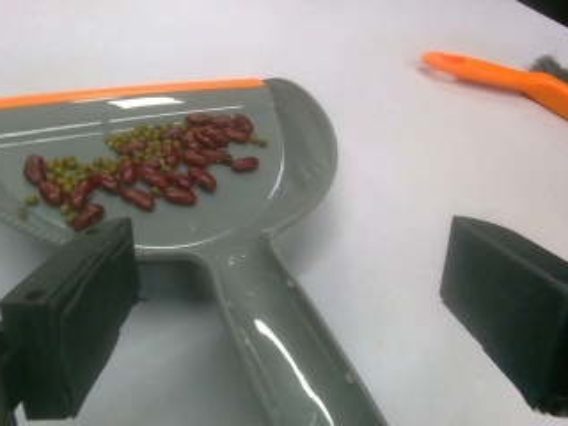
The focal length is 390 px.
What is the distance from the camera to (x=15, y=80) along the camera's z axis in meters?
0.214

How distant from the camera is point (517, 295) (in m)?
0.074

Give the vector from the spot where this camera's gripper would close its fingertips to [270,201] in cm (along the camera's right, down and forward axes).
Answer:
(-0.7, -1.3, 8.3)

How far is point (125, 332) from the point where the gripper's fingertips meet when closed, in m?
0.073

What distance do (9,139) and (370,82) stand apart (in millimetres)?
250

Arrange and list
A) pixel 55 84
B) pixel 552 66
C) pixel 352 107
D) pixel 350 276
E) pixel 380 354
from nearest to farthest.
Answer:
pixel 380 354, pixel 350 276, pixel 55 84, pixel 352 107, pixel 552 66

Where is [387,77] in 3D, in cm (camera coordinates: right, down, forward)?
(8.4, -11.1, 32.2)

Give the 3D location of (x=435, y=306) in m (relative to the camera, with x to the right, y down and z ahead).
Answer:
(0.069, 0.043, 0.183)

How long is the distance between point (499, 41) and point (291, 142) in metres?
0.347

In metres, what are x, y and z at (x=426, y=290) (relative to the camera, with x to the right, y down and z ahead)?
(0.067, 0.036, 0.187)

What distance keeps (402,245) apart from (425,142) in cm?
10.0

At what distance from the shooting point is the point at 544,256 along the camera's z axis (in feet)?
0.247

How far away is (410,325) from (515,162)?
172 millimetres

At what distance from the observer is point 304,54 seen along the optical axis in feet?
1.038

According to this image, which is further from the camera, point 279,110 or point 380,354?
point 279,110

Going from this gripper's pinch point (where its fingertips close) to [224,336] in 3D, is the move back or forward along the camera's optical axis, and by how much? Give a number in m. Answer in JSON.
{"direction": "forward", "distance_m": 0.033}

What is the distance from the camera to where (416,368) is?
160 millimetres

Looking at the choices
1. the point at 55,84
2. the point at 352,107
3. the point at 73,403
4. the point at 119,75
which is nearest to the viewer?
the point at 73,403

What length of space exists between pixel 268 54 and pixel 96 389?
26.3 cm

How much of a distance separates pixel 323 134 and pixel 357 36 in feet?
0.614

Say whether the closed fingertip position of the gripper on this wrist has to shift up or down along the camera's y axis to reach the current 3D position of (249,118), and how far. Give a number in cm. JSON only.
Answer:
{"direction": "up", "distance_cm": 6.4}

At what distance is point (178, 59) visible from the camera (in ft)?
0.884

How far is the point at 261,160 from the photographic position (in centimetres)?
21.3

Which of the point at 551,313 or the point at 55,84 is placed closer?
the point at 551,313

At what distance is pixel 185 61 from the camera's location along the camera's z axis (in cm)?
26.9

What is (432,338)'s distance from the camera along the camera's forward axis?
6.75 inches

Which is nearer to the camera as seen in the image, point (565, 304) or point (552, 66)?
point (565, 304)
